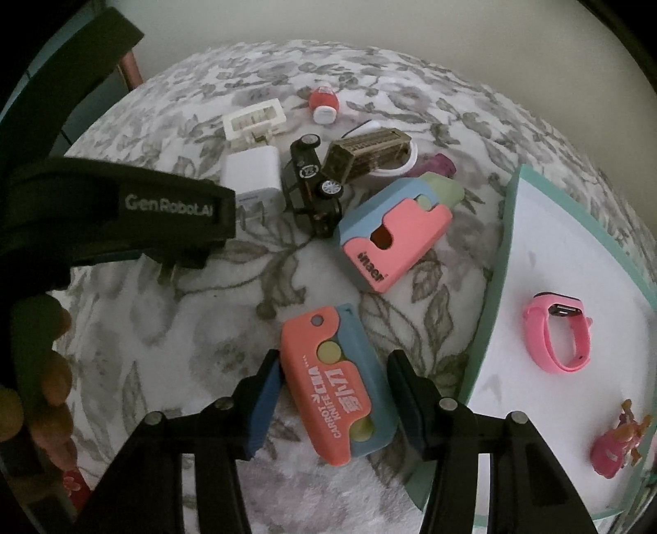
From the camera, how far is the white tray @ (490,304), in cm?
Around 11.6 cm.

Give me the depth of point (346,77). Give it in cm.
Around 23.9 cm.

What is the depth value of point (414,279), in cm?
Around 13.9 cm.

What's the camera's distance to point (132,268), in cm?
Around 14.7 cm.

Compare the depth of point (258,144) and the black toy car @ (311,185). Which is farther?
Point (258,144).

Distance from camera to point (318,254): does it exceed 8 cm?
Yes.

